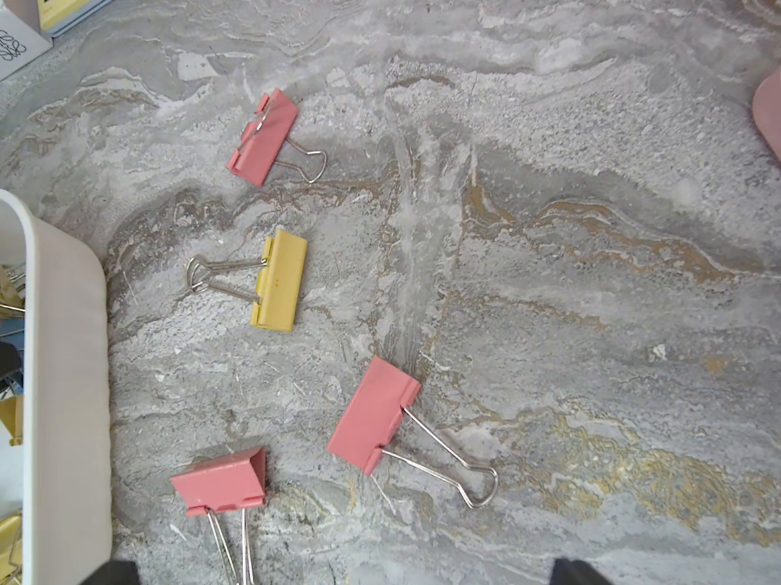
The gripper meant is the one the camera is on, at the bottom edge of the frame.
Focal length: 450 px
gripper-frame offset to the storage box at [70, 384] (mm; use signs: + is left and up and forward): [160, -54, 153]
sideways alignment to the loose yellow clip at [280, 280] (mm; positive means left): 40
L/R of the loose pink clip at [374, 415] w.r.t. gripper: right
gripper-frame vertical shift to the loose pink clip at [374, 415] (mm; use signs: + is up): -53
